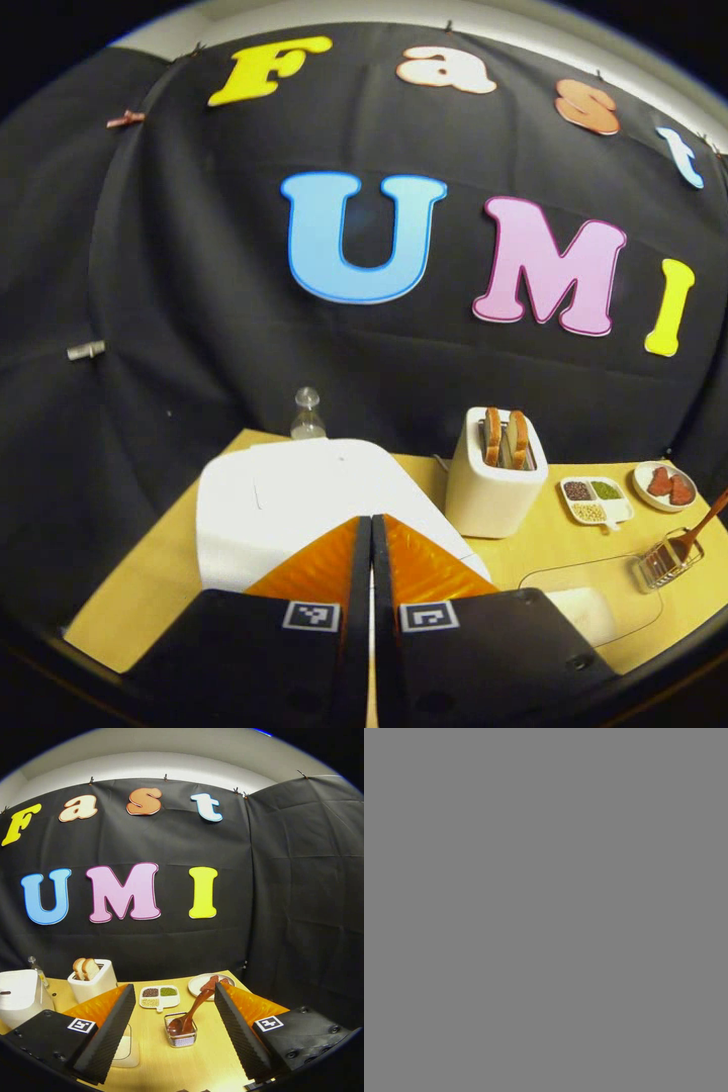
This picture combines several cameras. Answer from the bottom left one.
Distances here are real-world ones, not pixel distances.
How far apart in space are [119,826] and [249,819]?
938 millimetres

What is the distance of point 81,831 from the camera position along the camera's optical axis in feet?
2.096

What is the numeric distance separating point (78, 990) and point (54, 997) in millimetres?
247

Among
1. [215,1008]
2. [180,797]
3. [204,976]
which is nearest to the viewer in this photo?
[215,1008]

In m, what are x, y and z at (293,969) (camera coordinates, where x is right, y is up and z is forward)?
(0.669, -0.389, 0.728)

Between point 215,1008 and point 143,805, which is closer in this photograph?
point 215,1008

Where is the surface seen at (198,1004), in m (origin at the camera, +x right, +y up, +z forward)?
(0.046, -0.278, 0.352)

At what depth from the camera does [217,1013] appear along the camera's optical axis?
45.0 cm

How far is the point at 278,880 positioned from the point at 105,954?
1102mm

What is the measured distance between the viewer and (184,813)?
0.822 m

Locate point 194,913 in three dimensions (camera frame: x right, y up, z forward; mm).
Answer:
(68, -23, 876)

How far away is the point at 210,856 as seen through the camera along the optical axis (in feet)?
2.926

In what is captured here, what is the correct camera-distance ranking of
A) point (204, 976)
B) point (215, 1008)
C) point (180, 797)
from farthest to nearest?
point (180, 797) > point (204, 976) > point (215, 1008)

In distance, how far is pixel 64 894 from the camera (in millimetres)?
645

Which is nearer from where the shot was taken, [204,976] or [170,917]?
[204,976]

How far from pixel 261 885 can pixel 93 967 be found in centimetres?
105.4

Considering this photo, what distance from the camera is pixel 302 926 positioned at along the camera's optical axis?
723mm

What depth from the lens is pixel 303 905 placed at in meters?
0.722

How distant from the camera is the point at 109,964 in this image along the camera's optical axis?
0.579 m

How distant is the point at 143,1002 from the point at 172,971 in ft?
1.169

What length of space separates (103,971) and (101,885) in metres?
0.453

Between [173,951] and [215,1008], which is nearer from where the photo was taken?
[215,1008]

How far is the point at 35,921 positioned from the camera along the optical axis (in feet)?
1.920
